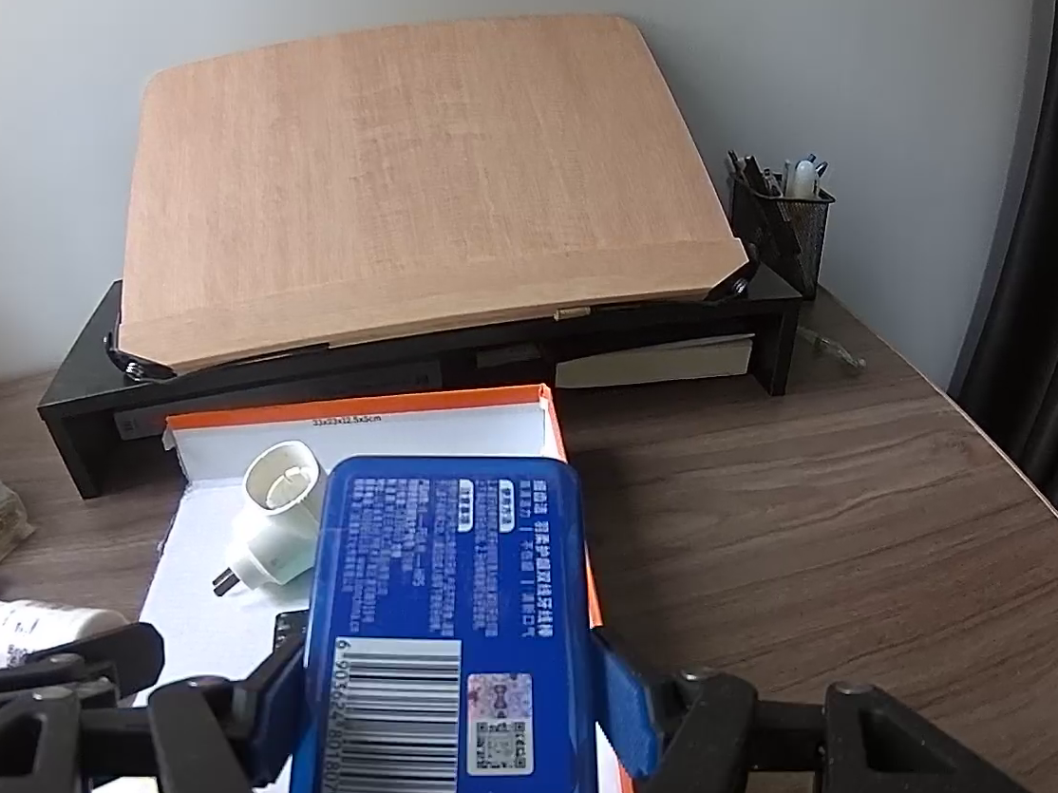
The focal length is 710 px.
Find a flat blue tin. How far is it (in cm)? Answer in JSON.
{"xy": [443, 638], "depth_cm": 12.6}
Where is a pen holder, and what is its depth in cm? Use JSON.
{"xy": [781, 220], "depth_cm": 52.3}
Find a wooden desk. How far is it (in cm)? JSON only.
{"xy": [871, 534], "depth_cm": 35.1}
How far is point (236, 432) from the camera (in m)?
0.415
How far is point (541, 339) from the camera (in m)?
0.410
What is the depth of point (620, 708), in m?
0.109
